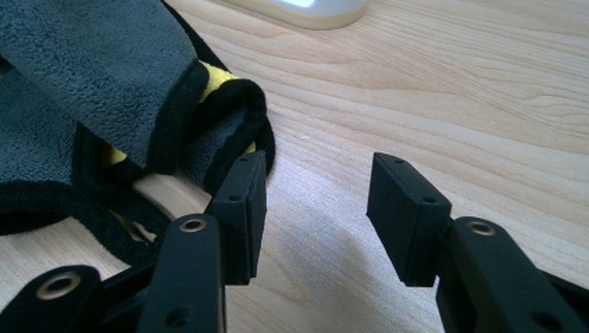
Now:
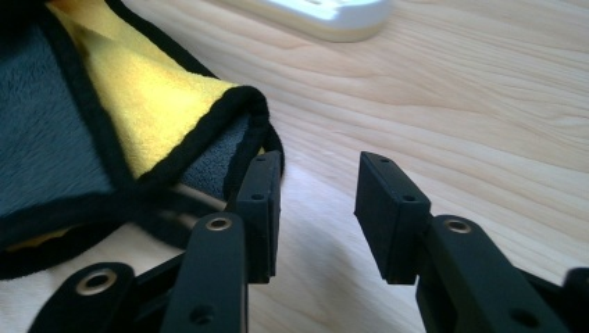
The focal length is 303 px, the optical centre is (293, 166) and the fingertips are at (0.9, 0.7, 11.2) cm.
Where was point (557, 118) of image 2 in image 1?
[533, 98]
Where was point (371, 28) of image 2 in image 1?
[351, 15]
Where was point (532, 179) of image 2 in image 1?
[507, 157]
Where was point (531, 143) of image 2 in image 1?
[506, 123]
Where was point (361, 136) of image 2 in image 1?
[338, 120]
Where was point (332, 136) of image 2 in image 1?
[309, 121]
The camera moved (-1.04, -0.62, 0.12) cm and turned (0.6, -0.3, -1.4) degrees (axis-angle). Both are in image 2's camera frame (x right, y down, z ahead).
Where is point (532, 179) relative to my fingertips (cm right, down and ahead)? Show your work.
In image 1: (507, 157)
Lens distortion: small
Corrected for the turn = (507, 157) rotated by (-0.6, 0.3, 1.4) degrees = (509, 165)
Shift in x = 509 - 532 = -23 px
Pixels from centre = 509 - 293 = 216 px
Depth = (focal length * move right - pixels from centre * move ahead) / shift = (303 * (-1.04) - 216 * 0.12) / (-23) = (-315.12 - 25.92) / (-23) = -341.04 / (-23) = 14.8 cm
Right of the camera = (x - centre x) * depth / focal length = (532 - 293) * 14.8 / 303 = 11.7 cm
Down from the camera = (y - centre y) * depth / focal length = (179 - 166) * 14.8 / 303 = 0.6 cm
Offset = (right, down, depth) - fingertips = (11.7, 0.6, 14.8) - (0.9, 0.7, 11.2) = (10.8, -0.1, 3.6) cm
Between the fingers? no
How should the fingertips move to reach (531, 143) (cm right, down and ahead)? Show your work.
In image 1: (506, 123)
Lens distortion: small
Corrected for the turn = (506, 123) rotated by (-0.6, 0.3, 1.4) degrees = (509, 131)
Shift in x = 509 - 531 = -22 px
Pixels from centre = 509 - 293 = 216 px
Depth = (focal length * move right - pixels from centre * move ahead) / shift = (303 * (-1.04) - 216 * 0.12) / (-22) = (-315.12 - 25.92) / (-22) = -341.04 / (-22) = 15.5 cm
Right of the camera = (x - centre x) * depth / focal length = (531 - 293) * 15.5 / 303 = 12.2 cm
Down from the camera = (y - centre y) * depth / focal length = (143 - 166) * 15.5 / 303 = -1.2 cm
Offset = (right, down, depth) - fingertips = (12.2, -1.2, 15.5) - (0.9, 0.7, 11.2) = (11.3, -1.9, 4.3) cm
Between the fingers? no
